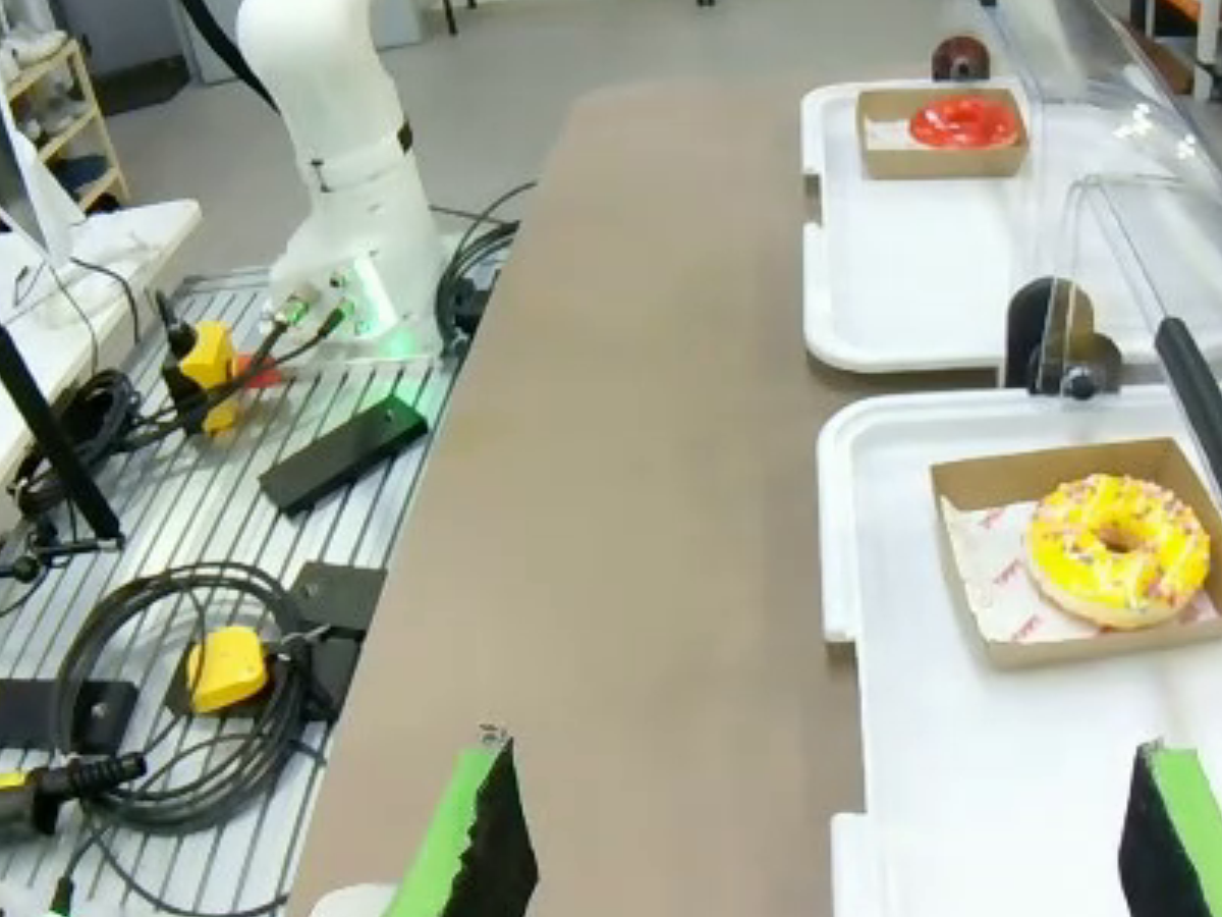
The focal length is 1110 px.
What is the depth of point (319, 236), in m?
0.994
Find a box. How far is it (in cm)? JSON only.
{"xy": [976, 484], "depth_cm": 59.7}
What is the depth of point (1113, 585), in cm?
52.2
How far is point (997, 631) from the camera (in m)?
0.534
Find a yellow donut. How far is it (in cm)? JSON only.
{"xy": [1119, 551], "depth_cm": 54.3}
